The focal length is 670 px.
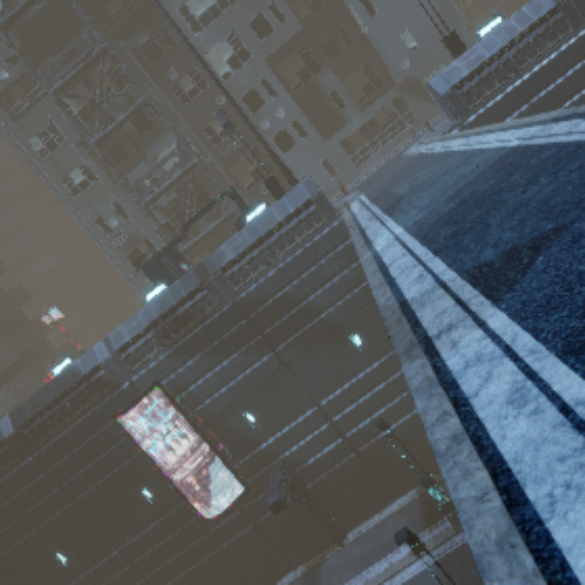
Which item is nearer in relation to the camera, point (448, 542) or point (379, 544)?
point (448, 542)

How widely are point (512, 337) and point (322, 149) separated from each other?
122ft

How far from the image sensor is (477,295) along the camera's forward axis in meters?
7.16

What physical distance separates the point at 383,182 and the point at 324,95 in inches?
699

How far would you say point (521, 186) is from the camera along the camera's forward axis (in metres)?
10.1

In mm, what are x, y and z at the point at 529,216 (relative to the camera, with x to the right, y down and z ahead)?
(3013, -948, 8428)

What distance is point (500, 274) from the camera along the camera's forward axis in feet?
23.8

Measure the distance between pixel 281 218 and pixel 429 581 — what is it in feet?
50.9

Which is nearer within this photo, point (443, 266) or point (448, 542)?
point (443, 266)

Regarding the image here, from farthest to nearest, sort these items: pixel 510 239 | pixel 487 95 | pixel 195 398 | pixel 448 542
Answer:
pixel 195 398 → pixel 487 95 → pixel 448 542 → pixel 510 239

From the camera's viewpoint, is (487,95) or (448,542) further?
(487,95)

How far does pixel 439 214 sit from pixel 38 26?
3477cm

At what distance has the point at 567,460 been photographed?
12.1ft

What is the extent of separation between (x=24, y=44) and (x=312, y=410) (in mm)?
27507

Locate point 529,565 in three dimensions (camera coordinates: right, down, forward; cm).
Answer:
(115, 132, 315)

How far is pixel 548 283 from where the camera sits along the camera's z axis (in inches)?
241

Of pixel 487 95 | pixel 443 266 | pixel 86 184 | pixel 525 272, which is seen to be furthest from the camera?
pixel 86 184

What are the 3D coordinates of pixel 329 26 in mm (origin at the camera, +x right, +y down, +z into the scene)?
(2469, -17339, 44452)

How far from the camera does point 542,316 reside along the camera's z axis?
557 centimetres

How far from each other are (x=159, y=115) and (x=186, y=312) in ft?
47.8

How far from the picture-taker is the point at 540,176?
9856mm

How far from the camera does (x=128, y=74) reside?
3858 cm

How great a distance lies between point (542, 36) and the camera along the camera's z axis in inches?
1065
